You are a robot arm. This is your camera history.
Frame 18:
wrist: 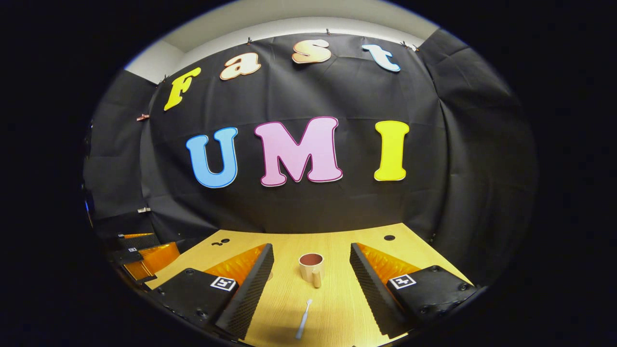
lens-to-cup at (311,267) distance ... 36.0 centimetres
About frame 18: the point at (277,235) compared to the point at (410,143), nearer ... the point at (410,143)
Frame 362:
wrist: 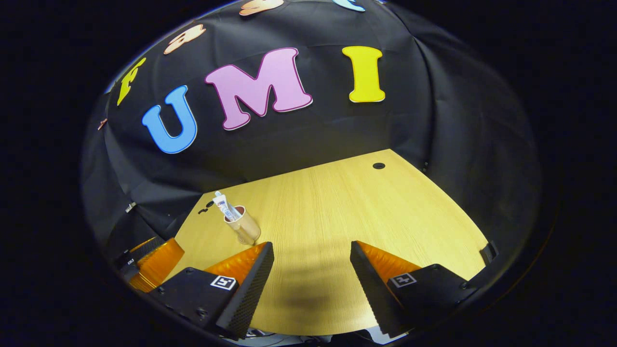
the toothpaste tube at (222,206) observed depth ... 37.7 centimetres
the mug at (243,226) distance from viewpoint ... 40.0 centimetres
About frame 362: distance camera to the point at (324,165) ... 76.0 centimetres
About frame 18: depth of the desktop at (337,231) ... 74.3 centimetres
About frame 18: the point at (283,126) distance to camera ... 61.8 centimetres
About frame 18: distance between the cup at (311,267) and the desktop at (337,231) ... 40.9 centimetres
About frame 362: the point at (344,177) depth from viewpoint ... 63.0 centimetres
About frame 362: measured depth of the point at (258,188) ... 71.5 centimetres
